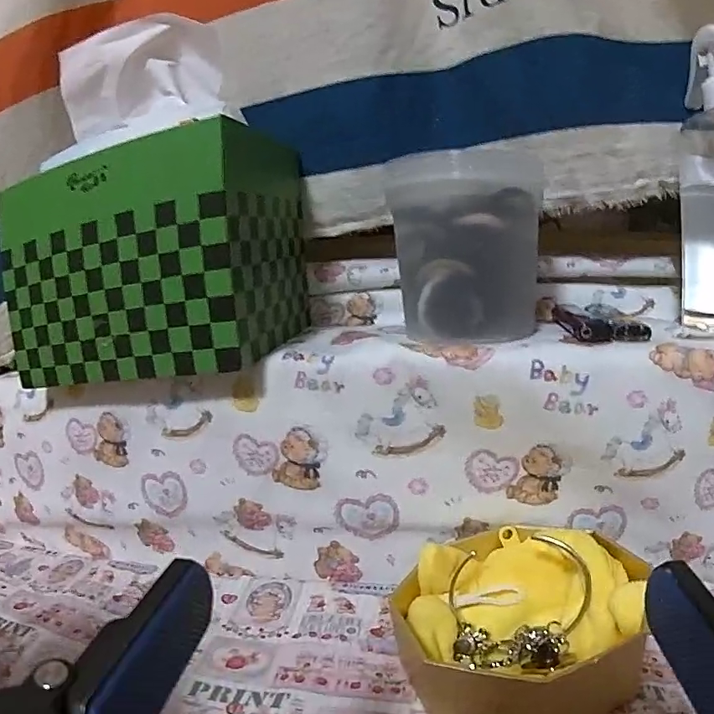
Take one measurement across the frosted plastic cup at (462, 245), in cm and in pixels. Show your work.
Actual size ≈ 7.9 cm
Opposite edges: (396, 247), (538, 244)
Apparent size = √((538 − 396)² + (247 − 244)²) = 142 px
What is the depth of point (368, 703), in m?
0.208
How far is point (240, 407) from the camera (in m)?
0.271
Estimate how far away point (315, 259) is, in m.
0.370
